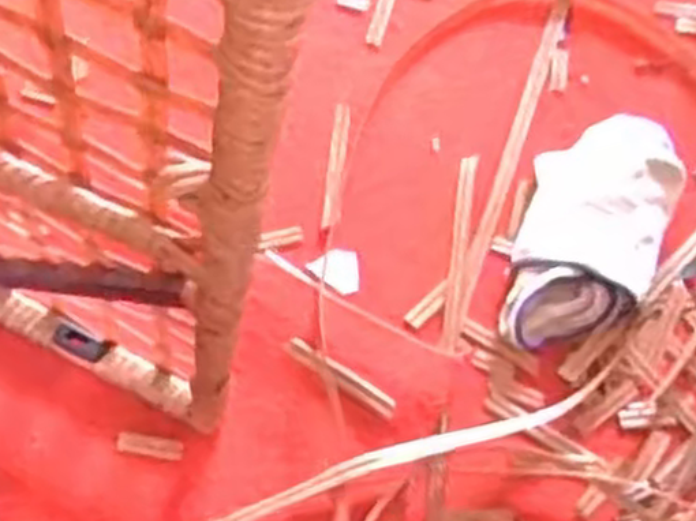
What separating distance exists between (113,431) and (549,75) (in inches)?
16.03

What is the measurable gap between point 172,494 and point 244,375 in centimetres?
8.5

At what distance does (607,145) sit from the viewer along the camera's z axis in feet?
2.401

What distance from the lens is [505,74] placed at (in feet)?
2.586

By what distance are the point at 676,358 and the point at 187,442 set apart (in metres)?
0.318

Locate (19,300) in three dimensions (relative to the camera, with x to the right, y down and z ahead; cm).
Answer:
(-20.6, 2.5, 64.9)

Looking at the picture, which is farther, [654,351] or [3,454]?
[654,351]

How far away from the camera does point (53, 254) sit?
563 mm

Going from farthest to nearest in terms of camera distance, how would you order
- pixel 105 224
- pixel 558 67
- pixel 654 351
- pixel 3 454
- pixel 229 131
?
1. pixel 558 67
2. pixel 654 351
3. pixel 3 454
4. pixel 105 224
5. pixel 229 131

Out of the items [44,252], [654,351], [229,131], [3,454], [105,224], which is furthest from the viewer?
[654,351]

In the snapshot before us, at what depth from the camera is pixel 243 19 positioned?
25.8 centimetres

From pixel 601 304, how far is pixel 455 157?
144 mm

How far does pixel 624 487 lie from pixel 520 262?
6.02 inches

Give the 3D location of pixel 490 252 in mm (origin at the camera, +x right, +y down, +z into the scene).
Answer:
(95, -5, 722)

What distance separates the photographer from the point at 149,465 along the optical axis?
0.642 meters

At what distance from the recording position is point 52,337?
645 mm

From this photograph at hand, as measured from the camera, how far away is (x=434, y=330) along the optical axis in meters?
0.692

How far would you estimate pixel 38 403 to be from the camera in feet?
2.094

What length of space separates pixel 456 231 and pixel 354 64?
0.151 m

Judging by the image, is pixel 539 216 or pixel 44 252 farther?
pixel 539 216

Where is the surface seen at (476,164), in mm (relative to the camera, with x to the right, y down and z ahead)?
(89, -67, 749)

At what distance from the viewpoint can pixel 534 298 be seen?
2.274 ft

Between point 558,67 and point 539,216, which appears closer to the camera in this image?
point 539,216
